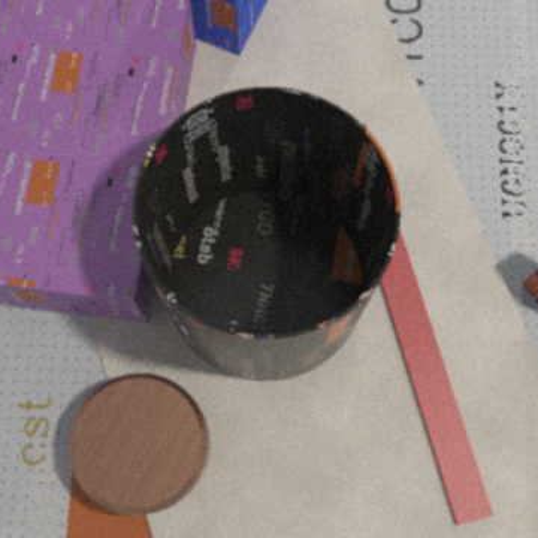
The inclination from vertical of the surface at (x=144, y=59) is 90°.
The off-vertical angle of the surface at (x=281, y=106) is 0°.
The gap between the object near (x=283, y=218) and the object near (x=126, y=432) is 23 millimetres.
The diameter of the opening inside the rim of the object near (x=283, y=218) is 132 millimetres.
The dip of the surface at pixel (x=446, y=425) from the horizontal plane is 0°.
